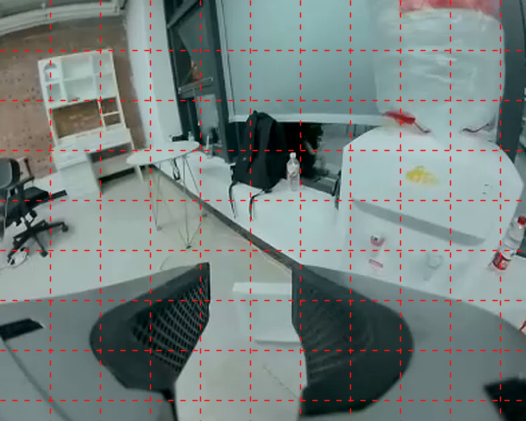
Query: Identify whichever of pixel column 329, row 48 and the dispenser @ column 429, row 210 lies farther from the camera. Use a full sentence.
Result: For pixel column 329, row 48 versus the dispenser @ column 429, row 210, the deeper object is pixel column 329, row 48.
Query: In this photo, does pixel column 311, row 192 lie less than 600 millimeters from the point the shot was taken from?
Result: No.
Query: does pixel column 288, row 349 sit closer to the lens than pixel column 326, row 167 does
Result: Yes.
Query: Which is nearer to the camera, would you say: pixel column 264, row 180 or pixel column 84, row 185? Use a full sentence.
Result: For pixel column 264, row 180 versus pixel column 84, row 185, closer to the camera is pixel column 264, row 180.
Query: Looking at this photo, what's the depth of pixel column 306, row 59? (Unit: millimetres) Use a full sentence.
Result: Looking through the camera, pixel column 306, row 59 is about 955 millimeters away.
